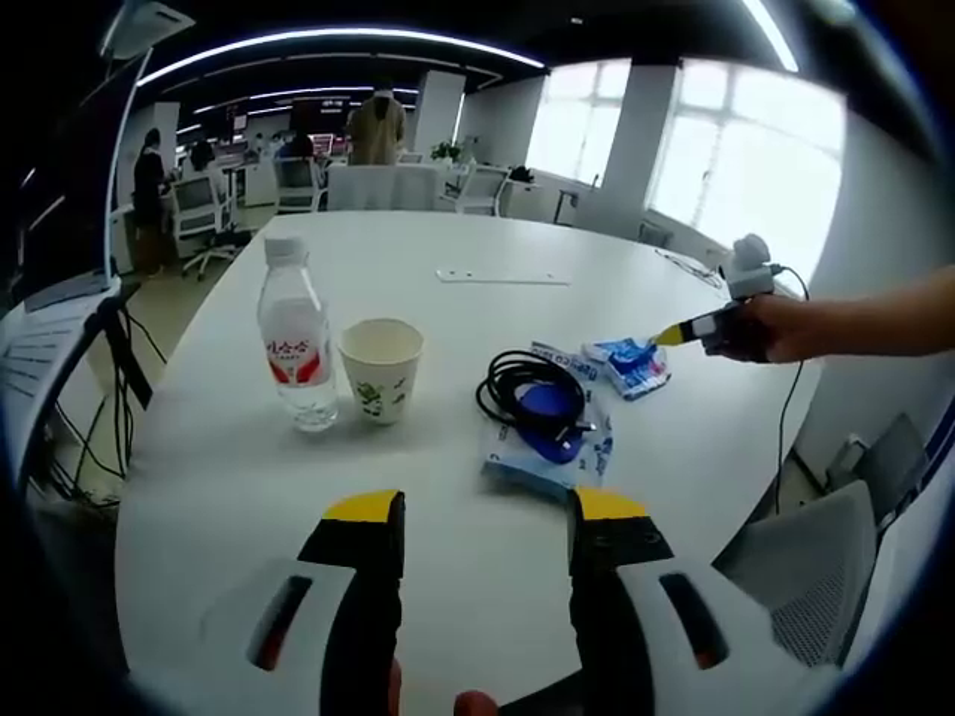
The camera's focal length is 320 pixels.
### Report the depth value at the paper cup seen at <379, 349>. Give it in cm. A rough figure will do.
Roughly 28 cm from the viewpoint.

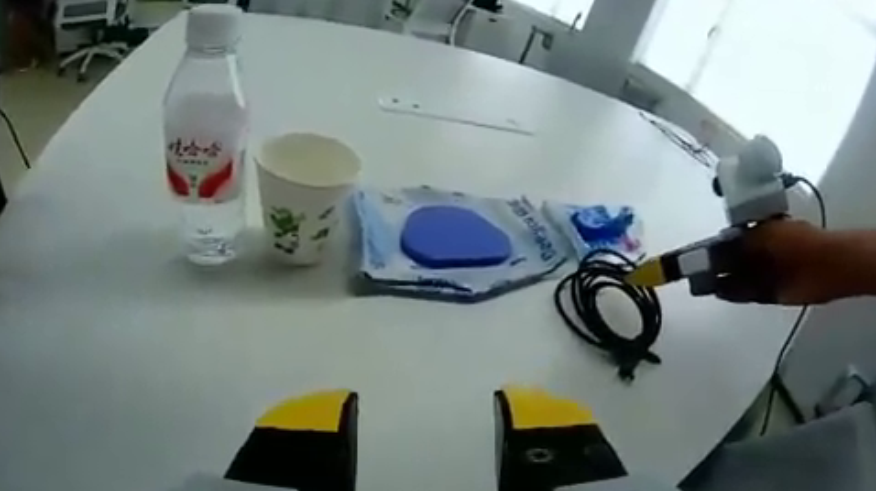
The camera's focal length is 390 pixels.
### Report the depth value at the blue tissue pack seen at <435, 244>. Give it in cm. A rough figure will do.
Roughly 33 cm from the viewpoint.

